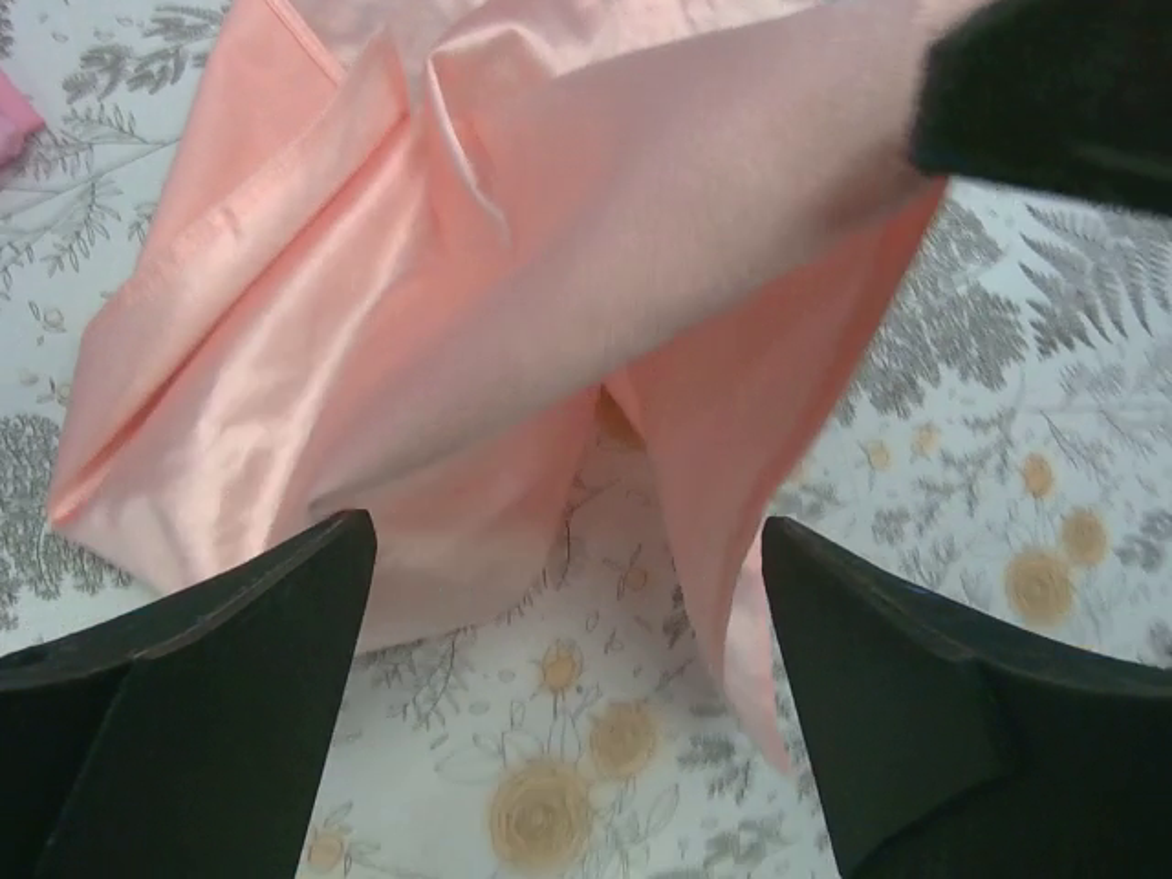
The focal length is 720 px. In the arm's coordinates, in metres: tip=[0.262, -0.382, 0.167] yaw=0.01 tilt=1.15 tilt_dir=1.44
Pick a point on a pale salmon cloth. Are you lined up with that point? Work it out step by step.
Pale salmon cloth: pixel (449, 218)
Spot straight below the gripper: (471, 574)
Gap right in the picture ≈ -0.016 m
Gap up in the picture ≈ 0.137 m
Picture right, in the arm's axes = (cos(yaw), sin(yaw)) = (cos(0.01), sin(0.01)) = (1.000, 0.010)
Picture up, in the arm's axes = (-sin(yaw), cos(yaw)) = (-0.010, 1.000)
Move = gap right × picture right + gap up × picture up = -0.016 × (1.000, 0.010) + 0.137 × (-0.010, 1.000) = (-0.017, 0.137) m
Target = tip + move = (0.262, -0.382) + (-0.017, 0.137) = (0.245, -0.245) m
Length of the move = √((-0.017)² + 0.137²) = 0.138 m
Lined up (within 0.02 m)? 0.138 ≥ 0.02, so no
